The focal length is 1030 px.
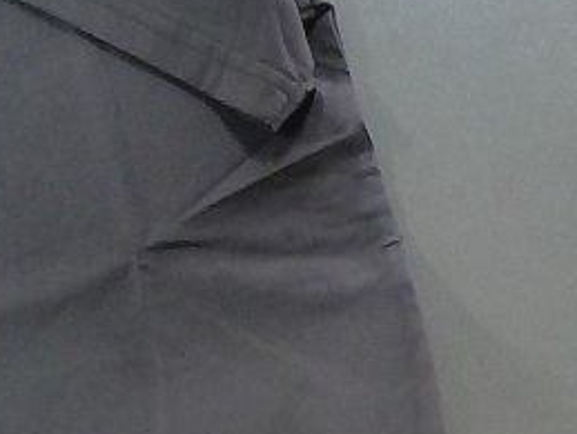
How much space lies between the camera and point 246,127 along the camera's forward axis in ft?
1.440

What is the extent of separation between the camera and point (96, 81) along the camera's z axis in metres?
0.461

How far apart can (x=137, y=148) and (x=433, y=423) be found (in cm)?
17.2

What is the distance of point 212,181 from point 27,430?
0.128 metres

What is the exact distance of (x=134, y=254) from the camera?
1.427ft

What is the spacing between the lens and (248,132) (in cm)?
43.8

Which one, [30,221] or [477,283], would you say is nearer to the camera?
[477,283]

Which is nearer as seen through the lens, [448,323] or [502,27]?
[448,323]

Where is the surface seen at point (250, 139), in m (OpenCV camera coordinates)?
(-0.015, -0.032, 0.437)

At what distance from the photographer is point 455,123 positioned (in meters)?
0.422

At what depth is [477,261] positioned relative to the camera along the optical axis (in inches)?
15.92

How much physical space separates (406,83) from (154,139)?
10.9 centimetres

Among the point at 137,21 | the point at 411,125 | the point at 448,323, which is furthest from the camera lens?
the point at 137,21

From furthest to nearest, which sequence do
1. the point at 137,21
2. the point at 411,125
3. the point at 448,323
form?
the point at 137,21
the point at 411,125
the point at 448,323

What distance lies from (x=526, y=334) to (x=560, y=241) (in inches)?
1.56

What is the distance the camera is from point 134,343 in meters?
0.424

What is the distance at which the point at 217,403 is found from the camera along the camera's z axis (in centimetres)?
41.0

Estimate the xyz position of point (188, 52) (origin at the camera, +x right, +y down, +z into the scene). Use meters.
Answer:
(-0.042, -0.070, 0.454)

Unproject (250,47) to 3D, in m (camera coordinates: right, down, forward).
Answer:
(-0.016, -0.071, 0.448)

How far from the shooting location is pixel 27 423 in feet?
1.396

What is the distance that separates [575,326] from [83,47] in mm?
243

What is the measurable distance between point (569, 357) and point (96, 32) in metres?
0.246

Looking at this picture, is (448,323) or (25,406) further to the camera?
(25,406)
